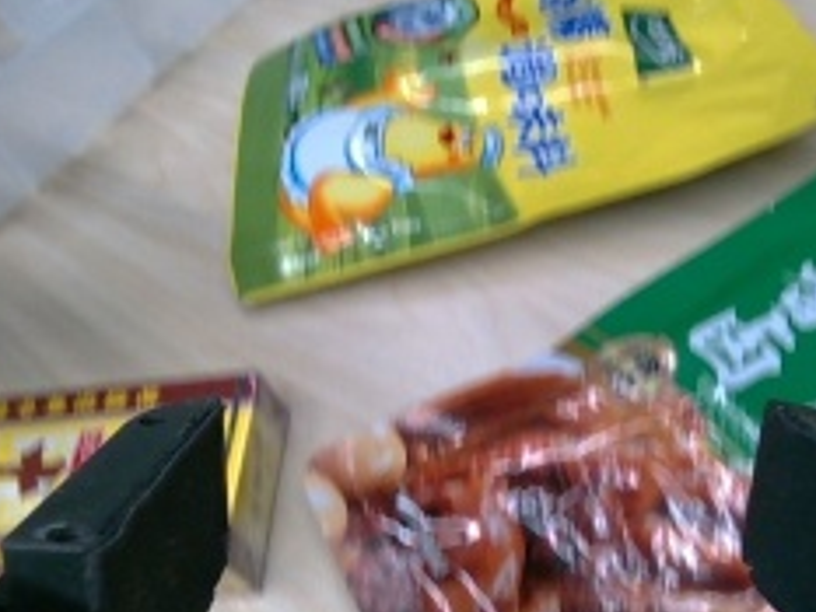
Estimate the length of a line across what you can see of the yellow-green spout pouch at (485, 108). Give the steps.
Physical span ~ 19.9 cm
Edge pixels: (236, 180), (795, 21)
Span in pixels = sqrt((795 - 236)**2 + (180 - 21)**2) = 581 px
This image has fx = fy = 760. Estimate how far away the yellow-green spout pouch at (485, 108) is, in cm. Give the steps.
Distance = focal length * physical span / span in pixels = 760 * 19.9 / 581 = 26.0 cm
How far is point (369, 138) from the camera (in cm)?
26.3
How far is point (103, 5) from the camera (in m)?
0.31
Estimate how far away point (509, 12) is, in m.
0.29
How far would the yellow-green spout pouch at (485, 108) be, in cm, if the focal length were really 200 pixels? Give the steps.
Distance = focal length * physical span / span in pixels = 200 * 19.9 / 581 = 6.9 cm
